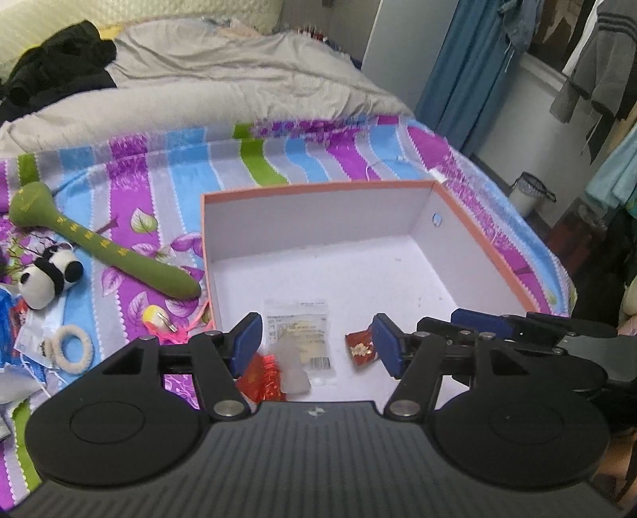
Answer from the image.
(1) Depth to the spot at pixel [526, 132], please. Reply in plain English.
Solution: The picture puts the spot at pixel [526, 132] at a depth of 1.608 m.
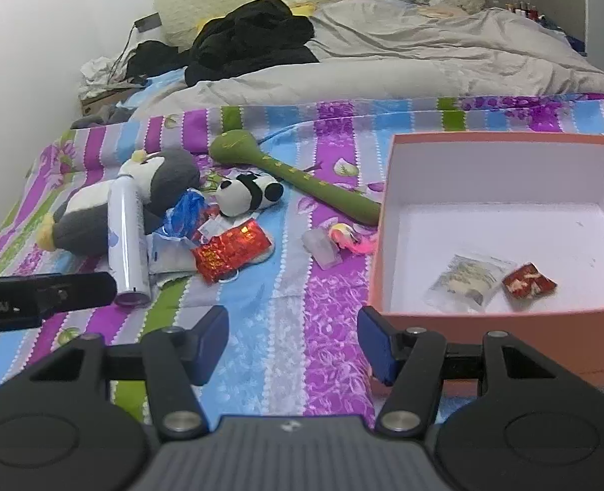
(2) Depth to the spot at pixel [184, 265], please. Reply in plain English.
Solution: The picture puts the spot at pixel [184, 265] at a depth of 0.511 m.
